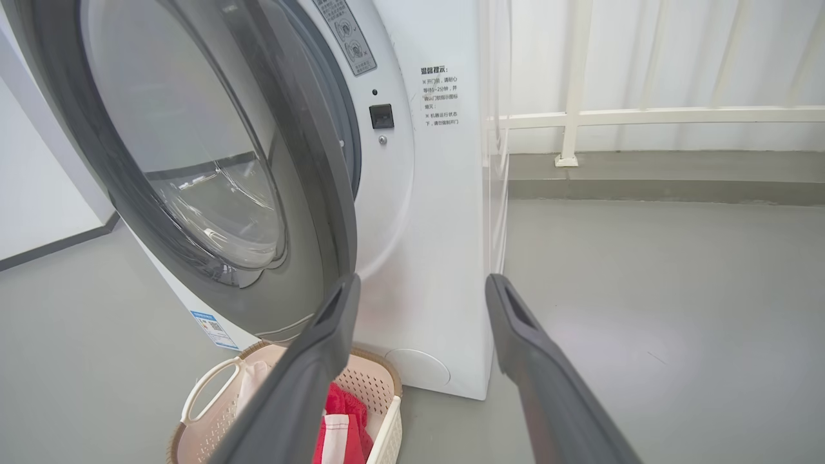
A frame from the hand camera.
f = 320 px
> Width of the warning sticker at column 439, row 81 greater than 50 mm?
Nope.
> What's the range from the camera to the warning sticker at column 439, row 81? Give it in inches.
Measured from the camera, the warning sticker at column 439, row 81 is 10.7 in away.
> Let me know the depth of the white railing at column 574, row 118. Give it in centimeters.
In camera coordinates, the white railing at column 574, row 118 has a depth of 111.6 cm.
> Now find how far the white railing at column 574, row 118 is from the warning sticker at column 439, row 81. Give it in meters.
distance from the warning sticker at column 439, row 81 to the white railing at column 574, row 118 is roughly 1.071 m
